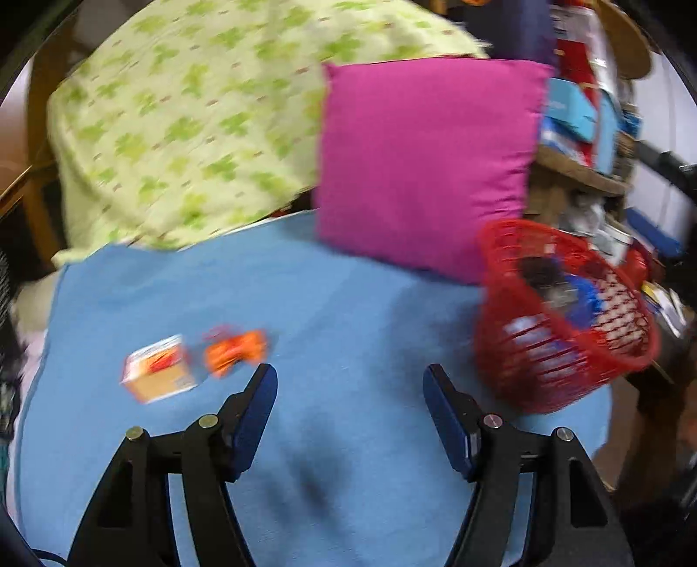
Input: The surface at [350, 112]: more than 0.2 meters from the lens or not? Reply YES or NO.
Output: YES
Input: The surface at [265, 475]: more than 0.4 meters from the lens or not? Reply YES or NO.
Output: NO
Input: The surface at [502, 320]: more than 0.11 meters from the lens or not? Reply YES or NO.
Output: YES
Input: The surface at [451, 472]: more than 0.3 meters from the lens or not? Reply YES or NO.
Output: NO
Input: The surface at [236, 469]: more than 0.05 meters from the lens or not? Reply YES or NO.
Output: YES
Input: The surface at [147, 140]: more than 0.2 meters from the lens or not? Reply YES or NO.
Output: YES
